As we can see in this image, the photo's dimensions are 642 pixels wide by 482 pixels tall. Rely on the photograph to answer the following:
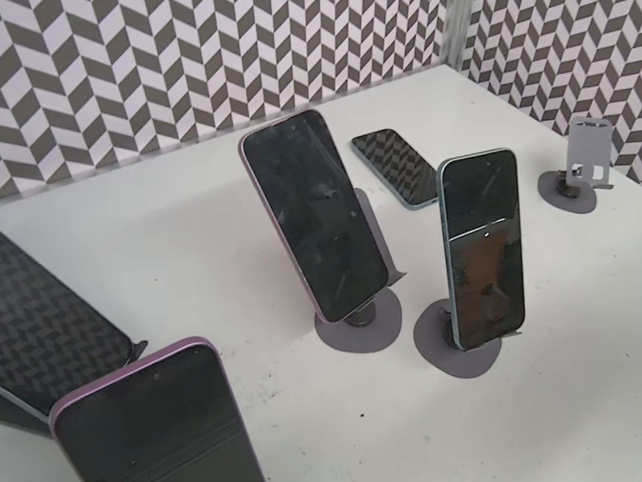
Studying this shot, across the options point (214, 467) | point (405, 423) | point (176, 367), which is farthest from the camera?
point (405, 423)

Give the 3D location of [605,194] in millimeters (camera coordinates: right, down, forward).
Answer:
(402, -63, 596)

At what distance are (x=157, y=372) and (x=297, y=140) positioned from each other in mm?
187

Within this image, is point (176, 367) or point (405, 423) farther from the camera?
point (405, 423)

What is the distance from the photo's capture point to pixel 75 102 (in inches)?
23.16

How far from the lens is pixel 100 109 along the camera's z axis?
607mm

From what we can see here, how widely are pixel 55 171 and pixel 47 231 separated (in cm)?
10.4

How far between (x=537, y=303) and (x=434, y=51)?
562 millimetres

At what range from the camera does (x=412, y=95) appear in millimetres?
762

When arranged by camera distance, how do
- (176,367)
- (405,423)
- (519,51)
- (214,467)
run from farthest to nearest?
(519,51)
(405,423)
(214,467)
(176,367)

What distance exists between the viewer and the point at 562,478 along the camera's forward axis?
338mm

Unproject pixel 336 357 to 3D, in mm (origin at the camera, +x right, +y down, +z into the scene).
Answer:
(19, 101, 428)

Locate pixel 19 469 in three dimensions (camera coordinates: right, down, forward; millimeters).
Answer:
(-203, 151, 374)

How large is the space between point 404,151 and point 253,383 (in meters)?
0.36

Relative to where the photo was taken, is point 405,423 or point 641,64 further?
point 641,64

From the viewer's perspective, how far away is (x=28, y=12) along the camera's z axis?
522 millimetres

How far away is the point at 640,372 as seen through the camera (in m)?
0.40

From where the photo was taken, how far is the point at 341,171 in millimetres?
383

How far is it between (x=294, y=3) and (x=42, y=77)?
305 millimetres

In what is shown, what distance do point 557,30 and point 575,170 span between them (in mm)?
275

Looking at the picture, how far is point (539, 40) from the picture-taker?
72.4cm

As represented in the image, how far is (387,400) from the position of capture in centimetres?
39.5

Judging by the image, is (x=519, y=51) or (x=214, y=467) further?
(x=519, y=51)
